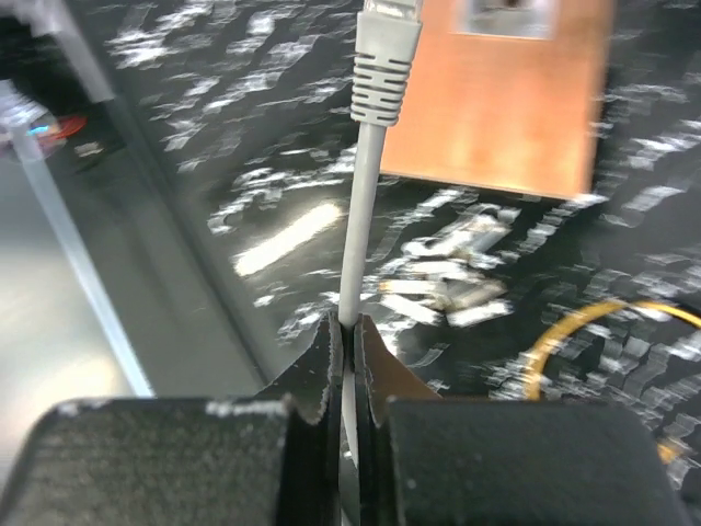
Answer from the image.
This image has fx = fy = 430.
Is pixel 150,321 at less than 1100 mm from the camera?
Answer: Yes
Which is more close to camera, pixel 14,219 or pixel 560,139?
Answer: pixel 560,139
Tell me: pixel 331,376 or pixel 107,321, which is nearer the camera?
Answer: pixel 331,376
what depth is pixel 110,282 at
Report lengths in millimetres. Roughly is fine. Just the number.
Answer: 515
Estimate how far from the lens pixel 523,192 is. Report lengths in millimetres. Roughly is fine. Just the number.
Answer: 453
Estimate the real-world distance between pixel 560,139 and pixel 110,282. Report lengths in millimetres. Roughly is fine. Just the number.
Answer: 539
